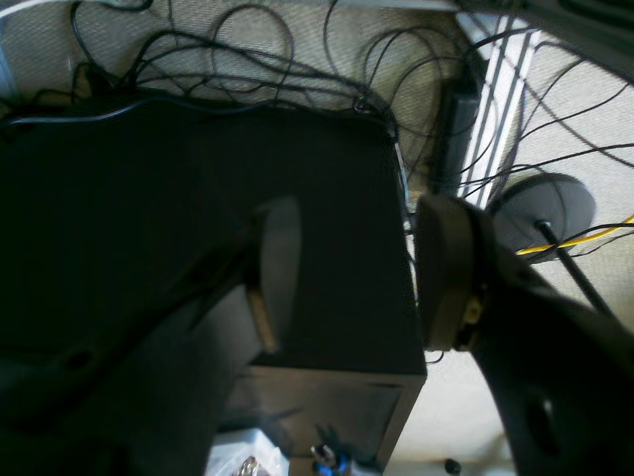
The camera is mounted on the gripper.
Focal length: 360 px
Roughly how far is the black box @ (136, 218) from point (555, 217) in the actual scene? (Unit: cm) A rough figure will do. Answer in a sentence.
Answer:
It's about 76cm.
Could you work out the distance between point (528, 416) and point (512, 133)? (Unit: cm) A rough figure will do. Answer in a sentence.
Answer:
The distance is about 69cm.
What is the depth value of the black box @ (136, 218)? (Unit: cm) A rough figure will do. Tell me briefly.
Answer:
38cm.
